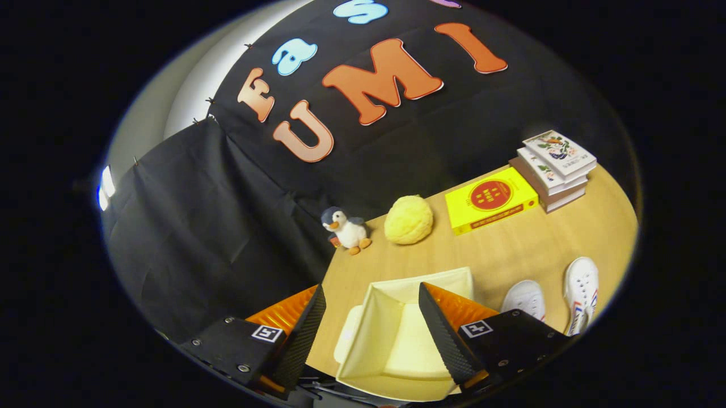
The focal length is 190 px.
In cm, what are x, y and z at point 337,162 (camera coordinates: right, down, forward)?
(-14.5, -25.3, 81.2)

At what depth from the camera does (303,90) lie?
22.62 inches

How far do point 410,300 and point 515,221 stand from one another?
35.1 centimetres

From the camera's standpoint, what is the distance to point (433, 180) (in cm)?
74.1

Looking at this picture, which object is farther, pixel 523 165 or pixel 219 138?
pixel 219 138

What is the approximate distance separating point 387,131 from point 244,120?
78.5cm

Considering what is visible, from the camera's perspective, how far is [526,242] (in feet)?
1.034

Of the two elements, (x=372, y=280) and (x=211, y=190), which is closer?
(x=372, y=280)

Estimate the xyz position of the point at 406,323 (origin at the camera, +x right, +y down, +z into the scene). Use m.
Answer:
(0.083, 0.291, 0.341)

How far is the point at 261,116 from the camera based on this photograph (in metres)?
0.697

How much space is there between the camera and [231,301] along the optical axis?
640mm

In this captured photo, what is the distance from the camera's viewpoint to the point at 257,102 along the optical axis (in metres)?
0.640

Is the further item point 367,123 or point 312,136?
point 312,136

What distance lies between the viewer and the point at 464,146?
0.599 m

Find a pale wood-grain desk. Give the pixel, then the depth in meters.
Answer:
[510,249], 0.336 meters

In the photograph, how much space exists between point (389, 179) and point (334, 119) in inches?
14.93

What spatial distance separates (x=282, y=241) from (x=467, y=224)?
95.4 cm

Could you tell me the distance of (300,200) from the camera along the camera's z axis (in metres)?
1.031
